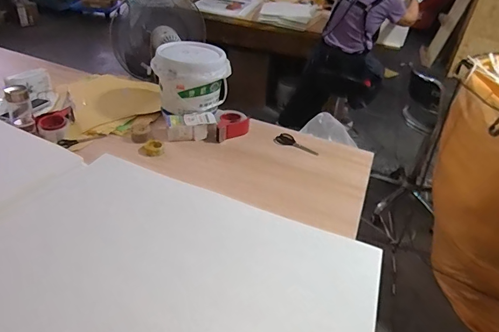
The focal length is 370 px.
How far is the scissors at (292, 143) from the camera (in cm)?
136.8
